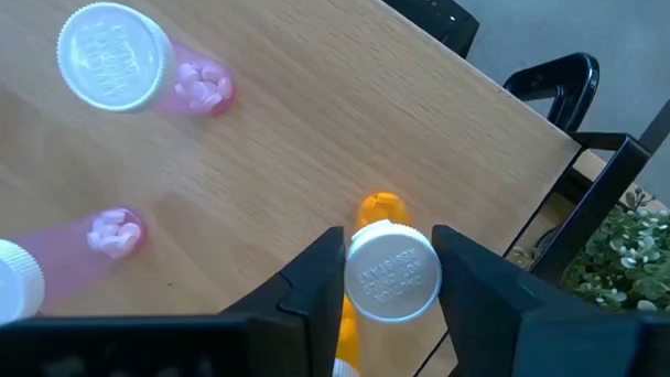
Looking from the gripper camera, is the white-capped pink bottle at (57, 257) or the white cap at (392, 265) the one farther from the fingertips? The white-capped pink bottle
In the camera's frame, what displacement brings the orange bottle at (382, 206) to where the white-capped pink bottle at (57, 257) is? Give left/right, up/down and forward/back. 5.6 inches left, 0.9 inches down, 0.2 inches forward
